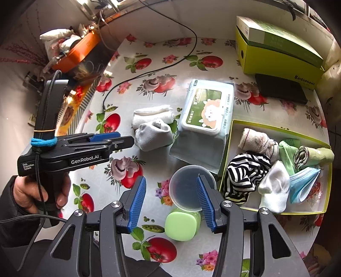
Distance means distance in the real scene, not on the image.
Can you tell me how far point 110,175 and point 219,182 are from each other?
25.7 cm

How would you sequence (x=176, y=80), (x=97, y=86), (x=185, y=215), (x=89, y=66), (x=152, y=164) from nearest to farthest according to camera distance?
(x=185, y=215) < (x=152, y=164) < (x=176, y=80) < (x=97, y=86) < (x=89, y=66)

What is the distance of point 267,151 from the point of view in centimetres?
17.6

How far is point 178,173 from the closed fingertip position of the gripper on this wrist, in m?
0.067

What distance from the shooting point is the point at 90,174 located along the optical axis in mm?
328

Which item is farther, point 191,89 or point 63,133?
point 63,133

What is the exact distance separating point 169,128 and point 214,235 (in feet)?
0.724

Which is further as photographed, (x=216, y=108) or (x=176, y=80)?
(x=176, y=80)

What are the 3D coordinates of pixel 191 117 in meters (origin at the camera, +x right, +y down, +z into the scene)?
(0.035, -0.045, 0.209)

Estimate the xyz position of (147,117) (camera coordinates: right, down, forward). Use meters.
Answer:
(-0.052, -0.061, 0.292)

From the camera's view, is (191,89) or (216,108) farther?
(191,89)

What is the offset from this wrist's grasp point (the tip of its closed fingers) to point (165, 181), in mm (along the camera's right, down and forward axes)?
(-10, 37, 128)

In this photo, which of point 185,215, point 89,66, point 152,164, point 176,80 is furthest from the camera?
point 89,66

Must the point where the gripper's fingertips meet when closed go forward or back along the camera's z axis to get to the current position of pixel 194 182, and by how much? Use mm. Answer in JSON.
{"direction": "forward", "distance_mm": 56}

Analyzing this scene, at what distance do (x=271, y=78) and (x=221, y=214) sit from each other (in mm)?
373

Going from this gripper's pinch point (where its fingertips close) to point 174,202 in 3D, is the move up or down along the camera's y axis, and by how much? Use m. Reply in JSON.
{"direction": "down", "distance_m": 0.050}

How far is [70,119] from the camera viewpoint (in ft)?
1.536

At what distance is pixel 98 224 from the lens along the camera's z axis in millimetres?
63

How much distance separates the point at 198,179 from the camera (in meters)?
0.120

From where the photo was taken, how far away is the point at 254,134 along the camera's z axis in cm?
19.1

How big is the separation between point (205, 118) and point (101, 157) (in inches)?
6.30

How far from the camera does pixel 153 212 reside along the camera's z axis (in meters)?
0.243

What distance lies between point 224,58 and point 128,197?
431 millimetres

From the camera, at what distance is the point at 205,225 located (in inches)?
8.12

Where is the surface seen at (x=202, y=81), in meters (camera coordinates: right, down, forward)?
(0.066, -0.129, 0.239)

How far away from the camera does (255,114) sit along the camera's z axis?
24.1cm

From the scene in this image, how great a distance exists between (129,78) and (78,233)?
0.464 m
